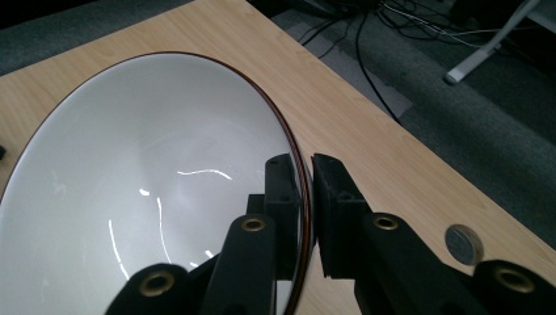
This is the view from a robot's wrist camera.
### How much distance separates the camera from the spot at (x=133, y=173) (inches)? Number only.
6.7

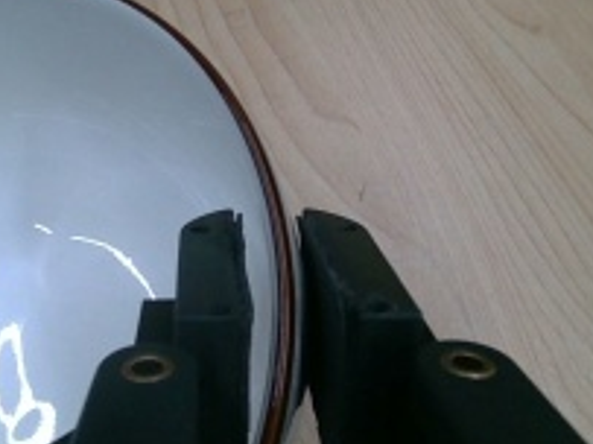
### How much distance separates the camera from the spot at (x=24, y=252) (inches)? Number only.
6.7

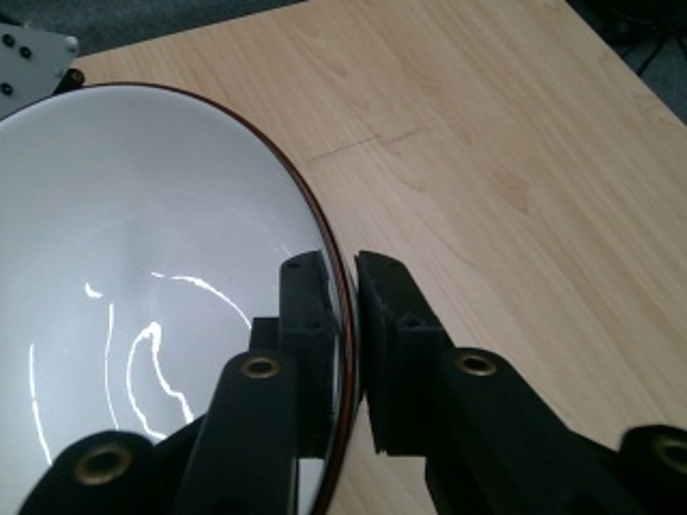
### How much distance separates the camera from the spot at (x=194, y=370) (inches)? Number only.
6.3

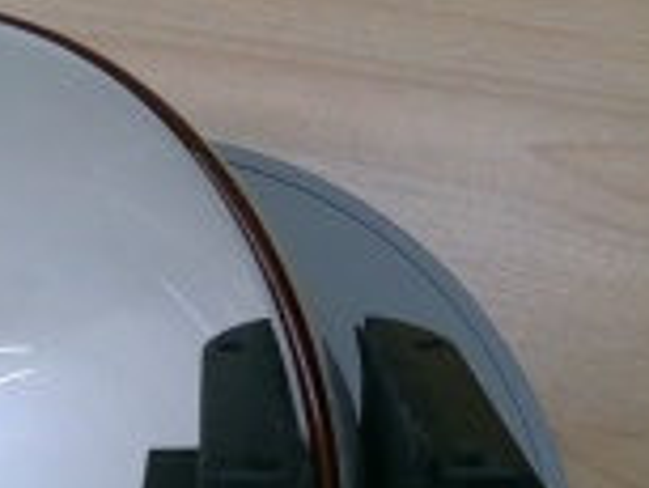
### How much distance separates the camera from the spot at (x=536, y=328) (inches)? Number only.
7.0

